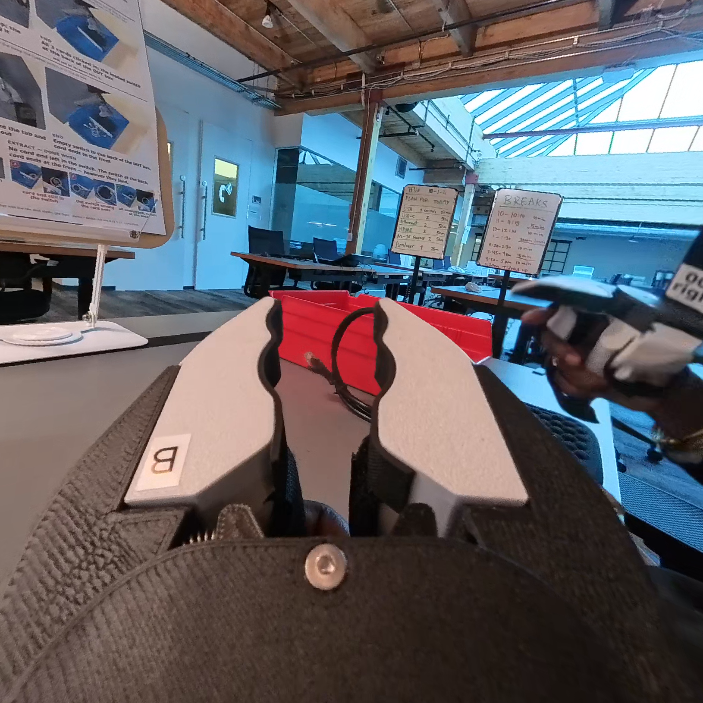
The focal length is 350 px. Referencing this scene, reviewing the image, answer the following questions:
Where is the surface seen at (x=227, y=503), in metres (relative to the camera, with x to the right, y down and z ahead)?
(-0.023, 0.028, 0.066)

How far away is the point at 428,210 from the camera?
63.16 inches

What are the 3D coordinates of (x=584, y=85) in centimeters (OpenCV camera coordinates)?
(305.6, -354.9, 456.7)

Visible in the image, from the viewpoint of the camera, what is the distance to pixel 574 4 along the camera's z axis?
3.237 m

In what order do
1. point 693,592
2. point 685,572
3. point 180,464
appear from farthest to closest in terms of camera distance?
1. point 685,572
2. point 693,592
3. point 180,464

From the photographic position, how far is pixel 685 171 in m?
4.971

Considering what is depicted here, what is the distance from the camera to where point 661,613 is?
21.6cm

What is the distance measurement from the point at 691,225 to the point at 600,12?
3429 mm

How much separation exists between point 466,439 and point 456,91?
5.138 m

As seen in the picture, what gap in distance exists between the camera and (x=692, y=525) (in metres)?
0.380

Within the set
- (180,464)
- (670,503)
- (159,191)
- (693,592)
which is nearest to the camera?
(180,464)

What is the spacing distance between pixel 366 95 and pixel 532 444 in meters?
5.665

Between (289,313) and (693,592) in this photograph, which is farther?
(289,313)

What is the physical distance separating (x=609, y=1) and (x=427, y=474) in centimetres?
460.5

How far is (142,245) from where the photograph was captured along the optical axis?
501 mm

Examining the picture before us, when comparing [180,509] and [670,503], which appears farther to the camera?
[670,503]

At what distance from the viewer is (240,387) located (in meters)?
0.084

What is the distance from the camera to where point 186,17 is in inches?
150.53

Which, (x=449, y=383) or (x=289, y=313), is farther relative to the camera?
(x=289, y=313)

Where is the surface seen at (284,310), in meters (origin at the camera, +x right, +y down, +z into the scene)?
(-0.104, -0.064, 0.512)

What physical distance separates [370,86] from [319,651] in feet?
18.457

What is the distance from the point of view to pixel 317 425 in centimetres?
36.5
